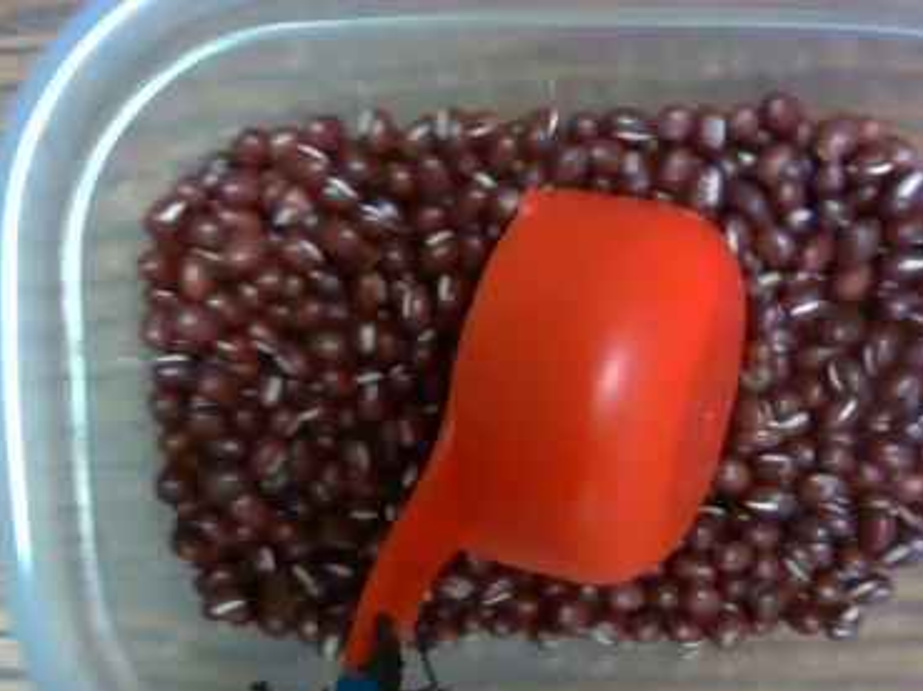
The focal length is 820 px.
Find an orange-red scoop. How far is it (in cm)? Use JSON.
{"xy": [564, 484], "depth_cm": 11.0}
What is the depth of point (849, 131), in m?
0.135
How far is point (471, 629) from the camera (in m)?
0.150
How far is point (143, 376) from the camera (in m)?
0.164
